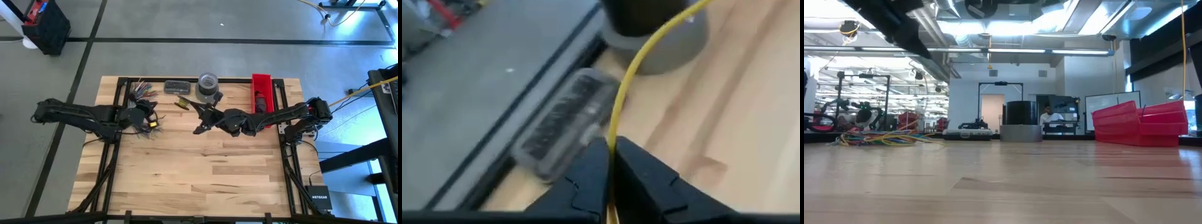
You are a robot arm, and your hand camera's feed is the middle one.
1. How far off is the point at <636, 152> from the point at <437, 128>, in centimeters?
212.7 centimeters
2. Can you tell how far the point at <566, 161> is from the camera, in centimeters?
36.3 centimeters
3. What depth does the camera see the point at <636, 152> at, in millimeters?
91 millimeters
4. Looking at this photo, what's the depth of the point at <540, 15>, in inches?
92.0 inches
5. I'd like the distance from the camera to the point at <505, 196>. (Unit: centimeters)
38.6 centimeters
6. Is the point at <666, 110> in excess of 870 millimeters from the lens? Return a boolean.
false
